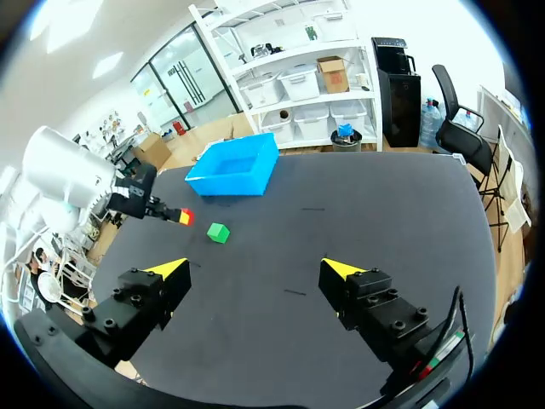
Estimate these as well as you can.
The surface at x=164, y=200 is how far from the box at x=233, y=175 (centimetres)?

Around 36.4 centimetres, point to point.

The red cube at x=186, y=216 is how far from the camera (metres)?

Depth: 0.353 metres.

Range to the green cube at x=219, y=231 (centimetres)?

The depth is 35.2 centimetres.

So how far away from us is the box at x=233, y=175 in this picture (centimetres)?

Approximately 39.2 centimetres.

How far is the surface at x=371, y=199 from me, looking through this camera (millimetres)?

That's 298 millimetres.

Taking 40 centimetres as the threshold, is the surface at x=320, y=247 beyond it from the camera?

no

